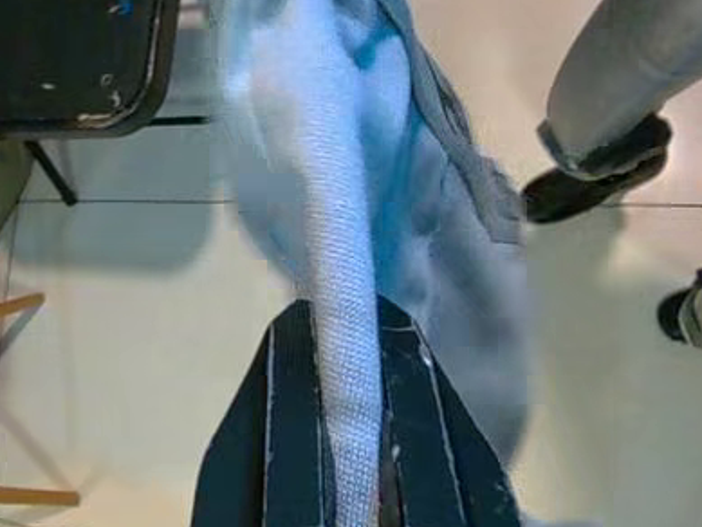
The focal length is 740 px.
### Which one's nearer, the point at (331, 320) or the point at (9, 116)?
1: the point at (331, 320)
2: the point at (9, 116)
1: the point at (331, 320)

### If you measured from the camera, how much farther would the point at (230, 9) be than the point at (381, 322)?
20 mm

### Depth of the point at (78, 177) from the viewer?
1: 1222 mm
2: 709 mm
1: 1222 mm

### I want to know how far the point at (477, 437) is from the point at (9, 116).
1: 1534 mm
2: 885 mm
2: 885 mm

### what depth is the point at (255, 116) at
1: 159 mm
2: 358 mm
3: 239 mm
4: 106 mm
4: 106 mm

### Would the point at (477, 437) be more than 190 mm from the camera in this shot?
1: Yes
2: No
2: No

### Straight-line distance, the point at (230, 9) to the point at (255, 116)?
23 mm

